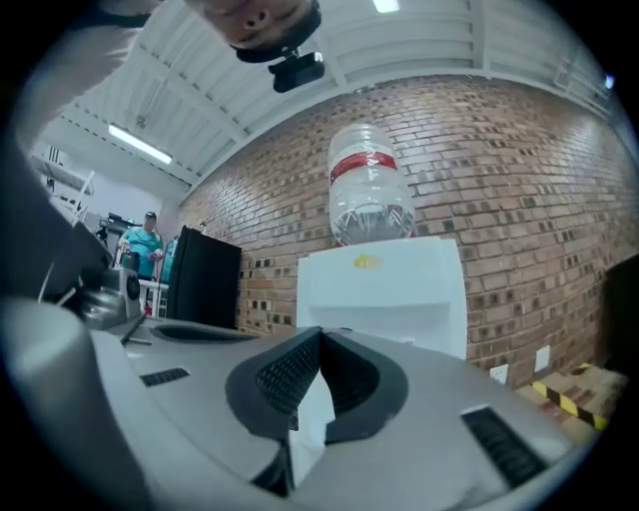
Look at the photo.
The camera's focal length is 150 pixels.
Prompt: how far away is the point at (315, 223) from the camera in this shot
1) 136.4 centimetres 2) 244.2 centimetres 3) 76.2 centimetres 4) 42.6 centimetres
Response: 3) 76.2 centimetres

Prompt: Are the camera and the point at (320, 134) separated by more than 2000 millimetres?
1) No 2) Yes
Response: 1) No

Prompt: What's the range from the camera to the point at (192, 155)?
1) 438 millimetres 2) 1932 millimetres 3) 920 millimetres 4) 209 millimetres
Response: 2) 1932 millimetres

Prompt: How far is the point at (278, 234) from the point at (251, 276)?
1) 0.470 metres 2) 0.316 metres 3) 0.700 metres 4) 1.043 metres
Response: 2) 0.316 metres

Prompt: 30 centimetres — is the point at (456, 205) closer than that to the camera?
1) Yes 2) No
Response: 2) No

